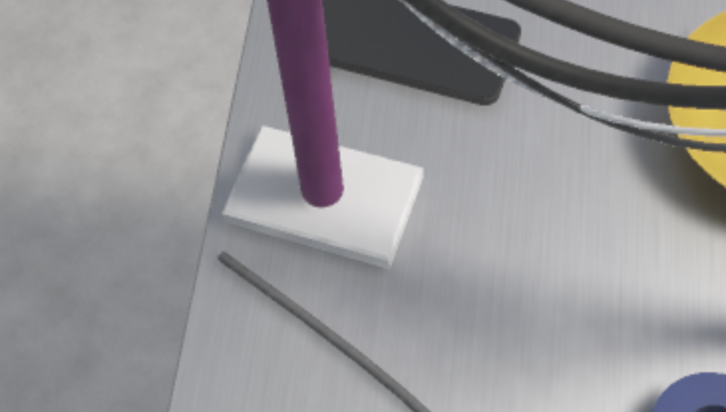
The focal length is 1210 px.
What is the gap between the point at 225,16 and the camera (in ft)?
5.398

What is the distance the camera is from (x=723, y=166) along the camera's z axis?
0.740m

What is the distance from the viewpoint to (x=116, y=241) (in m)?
1.482

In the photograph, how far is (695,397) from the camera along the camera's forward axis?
66.1 centimetres

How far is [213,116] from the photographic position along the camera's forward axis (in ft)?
5.139

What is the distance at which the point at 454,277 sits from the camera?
723 millimetres

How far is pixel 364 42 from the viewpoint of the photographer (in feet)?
2.624
